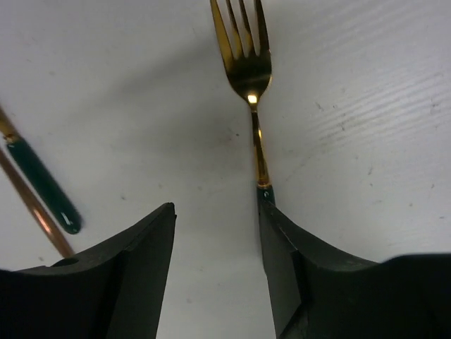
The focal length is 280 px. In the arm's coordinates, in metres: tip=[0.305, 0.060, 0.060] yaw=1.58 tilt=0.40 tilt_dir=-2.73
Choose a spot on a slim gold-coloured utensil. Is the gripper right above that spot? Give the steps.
Slim gold-coloured utensil: pixel (35, 207)
Spot straight below the gripper: (228, 174)
Gap right in the image ≈ -0.156 m
Gap up in the image ≈ -0.042 m
Image right, in the arm's axes = (cos(yaw), sin(yaw)) = (cos(1.58), sin(1.58)) = (-0.009, 1.000)
Image up, in the arm's axes = (-sin(yaw), cos(yaw)) = (-1.000, -0.009)
Move = gap right * image right + gap up * image up = -0.156 * (-0.009, 1.000) + (-0.042) * (-1.000, -0.009) = (0.043, -0.156) m
New position = tip + move = (0.305, 0.060) + (0.043, -0.156) = (0.348, -0.096) m
Length of the move = sqrt(0.043^2 + (-0.156)^2) = 0.162 m
Lined up (within 0.02 m)? 0.162 >= 0.02, so no
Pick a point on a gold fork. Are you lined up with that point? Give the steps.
Gold fork: pixel (248, 72)
Spot straight below the gripper: (228, 174)
Gap right in the image ≈ 0.012 m
Gap up in the image ≈ 0.064 m
Image right, in the arm's axes = (cos(yaw), sin(yaw)) = (cos(1.58), sin(1.58)) = (-0.009, 1.000)
Image up, in the arm's axes = (-sin(yaw), cos(yaw)) = (-1.000, -0.009)
Move = gap right * image right + gap up * image up = 0.012 * (-0.009, 1.000) + 0.064 * (-1.000, -0.009) = (-0.064, 0.011) m
New position = tip + move = (0.305, 0.060) + (-0.064, 0.011) = (0.241, 0.071) m
Length of the move = sqrt((-0.064)^2 + 0.011^2) = 0.065 m
Lined up (within 0.02 m)? 0.065 >= 0.02, so no
